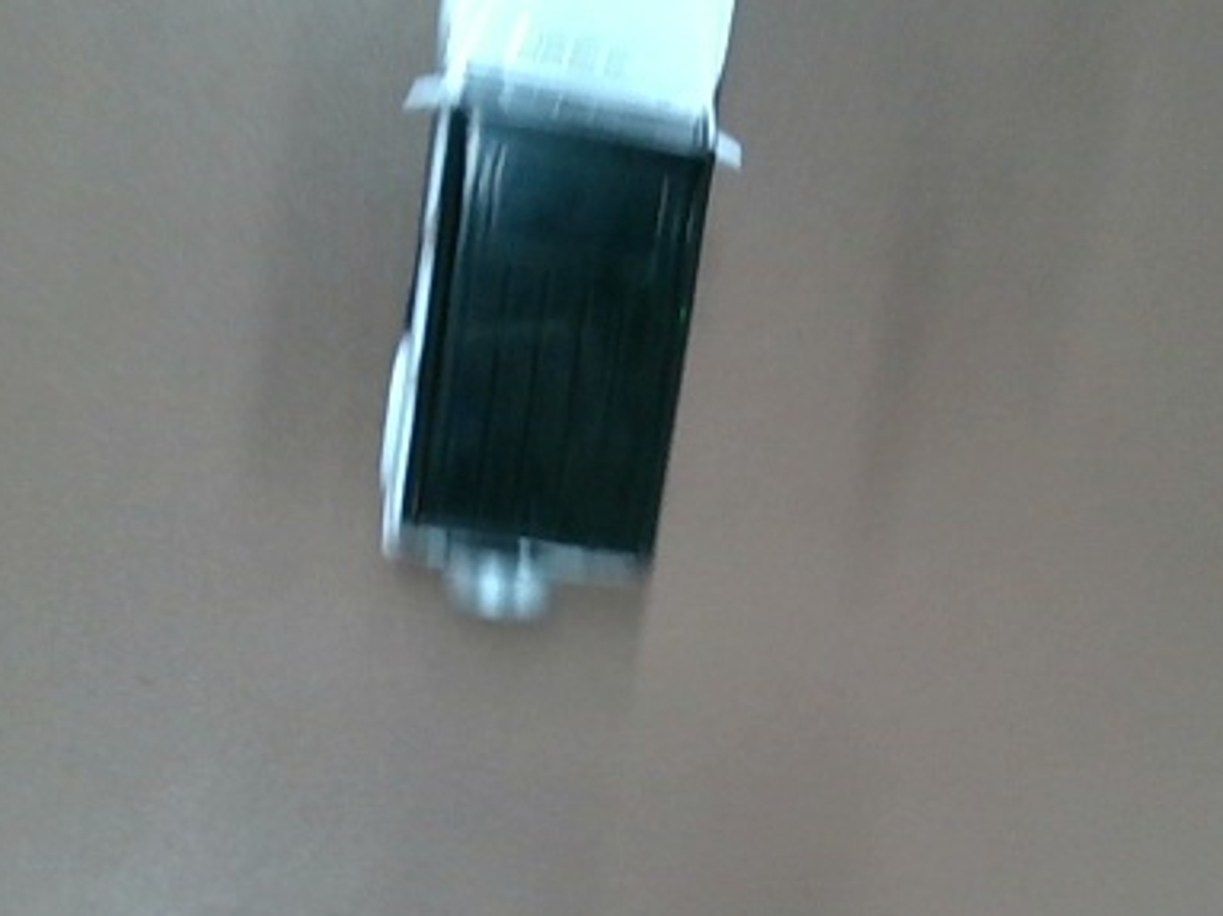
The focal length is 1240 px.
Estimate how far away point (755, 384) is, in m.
0.25
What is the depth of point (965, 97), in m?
0.25
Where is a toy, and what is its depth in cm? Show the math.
Pixel: (557, 336)
Edge pixels: (423, 227), (703, 247)
Apparent size = √((703 - 423)² + (247 - 227)²) = 281 px
Physical size ≈ 4.8 cm
Distance from the camera = focal length × physical size / apparent size = 1240 × 4.8 / 281 = 21.2 cm
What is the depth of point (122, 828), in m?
0.25
